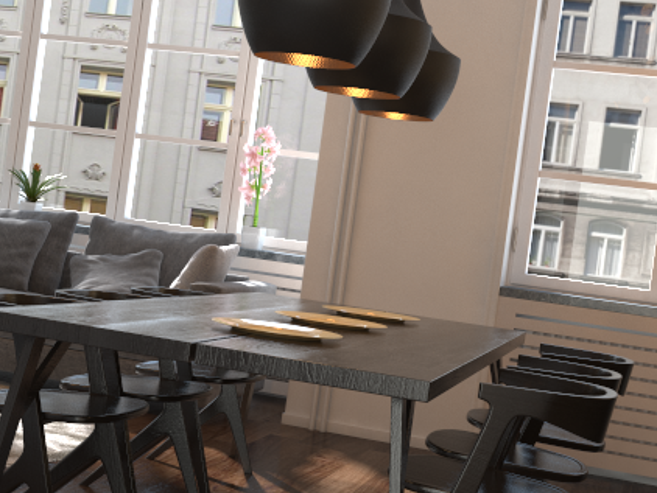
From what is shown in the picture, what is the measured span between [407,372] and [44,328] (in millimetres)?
854

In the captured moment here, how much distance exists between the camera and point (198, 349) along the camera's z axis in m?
3.13

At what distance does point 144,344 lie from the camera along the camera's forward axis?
3.16m

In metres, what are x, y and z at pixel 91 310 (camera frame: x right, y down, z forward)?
(-0.63, 0.17, 3.64)

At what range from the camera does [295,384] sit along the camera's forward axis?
266 inches

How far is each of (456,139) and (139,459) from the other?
231 centimetres

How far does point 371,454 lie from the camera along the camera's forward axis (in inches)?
244

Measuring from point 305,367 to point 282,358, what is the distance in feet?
0.19

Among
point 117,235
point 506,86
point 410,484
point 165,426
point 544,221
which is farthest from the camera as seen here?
point 544,221

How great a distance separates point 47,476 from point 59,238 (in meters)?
3.98

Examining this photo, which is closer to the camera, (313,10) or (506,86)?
(313,10)

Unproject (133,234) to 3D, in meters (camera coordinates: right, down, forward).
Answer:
(-1.05, -0.07, 7.30)

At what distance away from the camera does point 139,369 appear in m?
4.93

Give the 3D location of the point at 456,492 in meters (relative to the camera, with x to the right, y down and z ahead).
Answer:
(0.29, 0.57, 3.25)

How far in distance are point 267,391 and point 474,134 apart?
6.10ft

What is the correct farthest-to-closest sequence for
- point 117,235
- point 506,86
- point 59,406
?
point 117,235 > point 506,86 > point 59,406

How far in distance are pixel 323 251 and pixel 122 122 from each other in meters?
1.86

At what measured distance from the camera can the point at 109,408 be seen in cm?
375

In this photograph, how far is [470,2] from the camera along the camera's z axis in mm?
6596

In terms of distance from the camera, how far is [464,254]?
259 inches

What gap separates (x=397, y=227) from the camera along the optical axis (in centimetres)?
666

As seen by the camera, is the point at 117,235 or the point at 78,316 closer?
the point at 78,316

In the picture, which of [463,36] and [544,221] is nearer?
[463,36]
